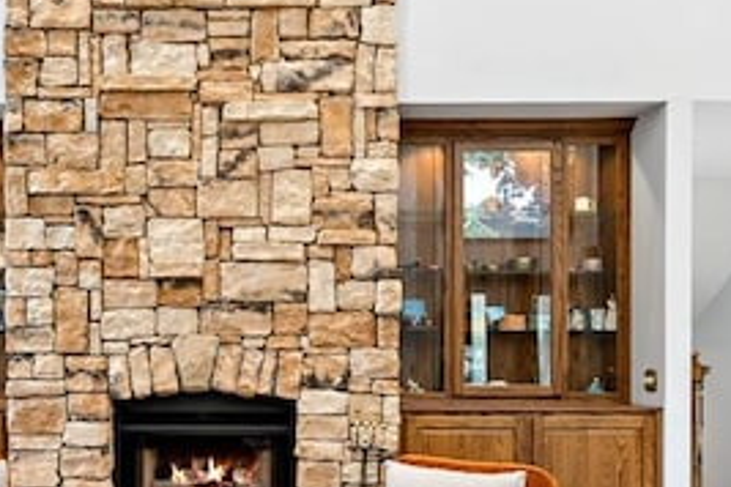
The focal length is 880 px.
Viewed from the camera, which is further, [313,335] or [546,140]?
[546,140]

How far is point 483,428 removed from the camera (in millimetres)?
4900

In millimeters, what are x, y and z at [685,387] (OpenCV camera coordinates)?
(1670, 798, 5054)

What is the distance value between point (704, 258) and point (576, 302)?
2506mm

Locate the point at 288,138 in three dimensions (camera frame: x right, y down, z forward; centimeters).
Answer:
(-42, -54, 471)

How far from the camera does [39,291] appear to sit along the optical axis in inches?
173

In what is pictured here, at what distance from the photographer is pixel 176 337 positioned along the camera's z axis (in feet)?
14.8

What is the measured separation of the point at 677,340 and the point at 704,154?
182 cm

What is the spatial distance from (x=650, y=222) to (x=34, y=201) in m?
3.39

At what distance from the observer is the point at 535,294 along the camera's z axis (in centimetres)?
555

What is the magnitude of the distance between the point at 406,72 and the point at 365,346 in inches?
58.0

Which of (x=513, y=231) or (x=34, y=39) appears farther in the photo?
(x=513, y=231)

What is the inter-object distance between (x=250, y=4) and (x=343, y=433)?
7.48ft

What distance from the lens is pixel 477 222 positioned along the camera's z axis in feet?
18.1

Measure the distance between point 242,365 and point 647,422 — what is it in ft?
7.27

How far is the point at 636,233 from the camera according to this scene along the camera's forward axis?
5.49 metres

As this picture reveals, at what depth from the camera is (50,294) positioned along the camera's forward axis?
14.5 feet

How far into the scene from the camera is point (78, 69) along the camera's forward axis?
14.9 feet

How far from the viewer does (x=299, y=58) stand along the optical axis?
15.6 ft

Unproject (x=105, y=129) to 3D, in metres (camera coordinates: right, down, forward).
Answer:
(-1.37, -0.59, 4.55)

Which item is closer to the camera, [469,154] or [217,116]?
[217,116]
